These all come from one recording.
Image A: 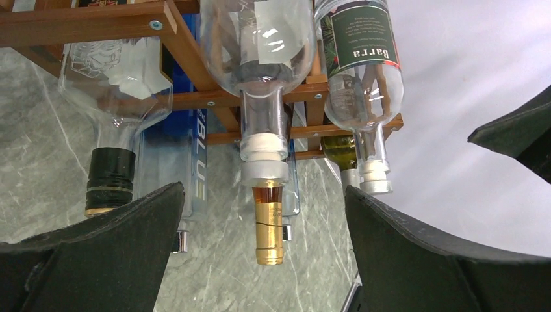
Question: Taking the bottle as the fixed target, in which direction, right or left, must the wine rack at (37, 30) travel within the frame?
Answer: right

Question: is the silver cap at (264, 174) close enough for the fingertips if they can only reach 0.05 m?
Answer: yes

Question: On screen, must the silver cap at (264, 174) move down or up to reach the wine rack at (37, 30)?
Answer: up

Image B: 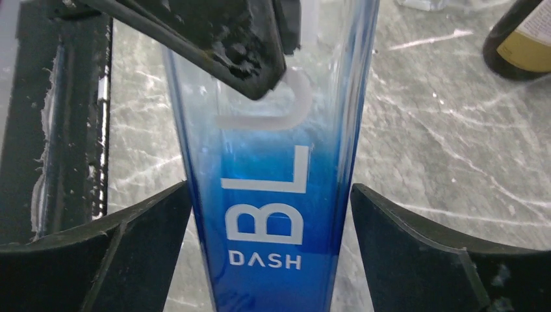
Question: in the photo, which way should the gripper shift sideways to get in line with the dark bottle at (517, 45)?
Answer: right

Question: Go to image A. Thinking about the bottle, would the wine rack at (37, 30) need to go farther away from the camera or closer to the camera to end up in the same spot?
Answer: farther

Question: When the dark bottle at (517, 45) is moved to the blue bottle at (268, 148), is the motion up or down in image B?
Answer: down

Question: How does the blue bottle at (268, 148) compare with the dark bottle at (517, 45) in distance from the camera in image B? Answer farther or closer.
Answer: closer

